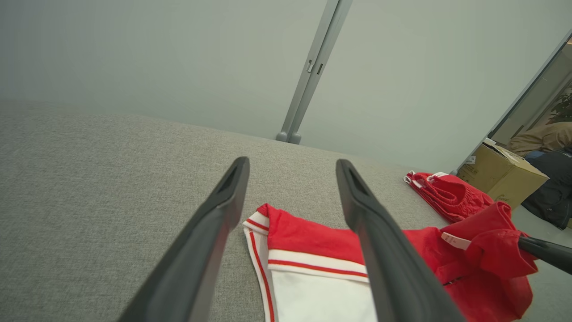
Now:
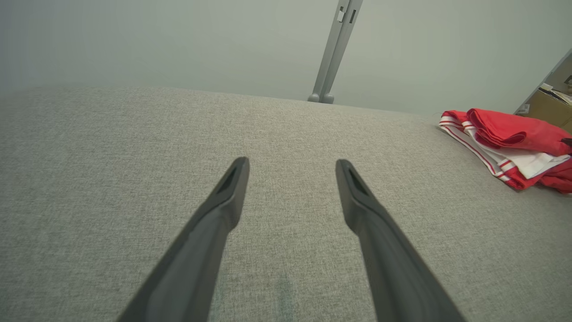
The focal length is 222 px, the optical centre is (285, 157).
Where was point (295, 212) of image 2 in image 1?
[234, 243]
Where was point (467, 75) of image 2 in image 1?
[419, 127]
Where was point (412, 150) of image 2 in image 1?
hidden
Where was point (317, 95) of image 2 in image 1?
[285, 134]
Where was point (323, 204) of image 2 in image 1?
[262, 238]
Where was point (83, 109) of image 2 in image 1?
[43, 128]
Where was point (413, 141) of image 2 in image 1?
hidden
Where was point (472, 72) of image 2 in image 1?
[423, 125]
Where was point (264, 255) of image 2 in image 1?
hidden
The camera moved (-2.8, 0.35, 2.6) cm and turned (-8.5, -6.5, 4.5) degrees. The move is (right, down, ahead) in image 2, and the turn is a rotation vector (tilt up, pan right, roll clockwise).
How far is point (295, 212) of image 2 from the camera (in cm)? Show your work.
Match in image 1: (234, 243)
Lens distortion: small
With the camera's turn undone = (234, 243) rotated by (8.5, 6.5, -4.5) degrees = (267, 208)
Parallax in x = 267 - 295 = -28 px
Pixels from centre = 267 - 285 = -18 px
Depth = (focal length × move right - pixels from centre × move ahead) / parallax = (222 × (-2.8) - (-18) × 2.6) / (-28) = (-621.6 - (-46.8)) / (-28) = -574.8 / (-28) = 20.5 cm
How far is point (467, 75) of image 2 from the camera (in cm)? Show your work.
Match in image 1: (419, 127)
Lens distortion: too large to triangulate
Depth by eye ≈ 74.5 cm
